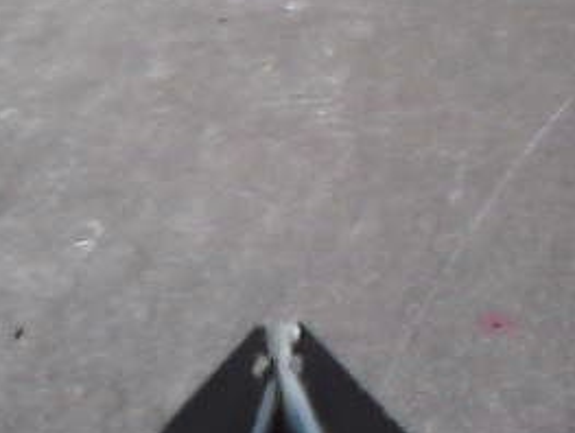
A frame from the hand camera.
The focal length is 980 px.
range the point at (261, 228) to the point at (453, 184) (cm):
7.2
depth of the point at (175, 162) (cm):
40.7
measured depth of the point at (261, 228) (cm):
36.1
the point at (226, 165) depth (from camera) (cm):
39.9
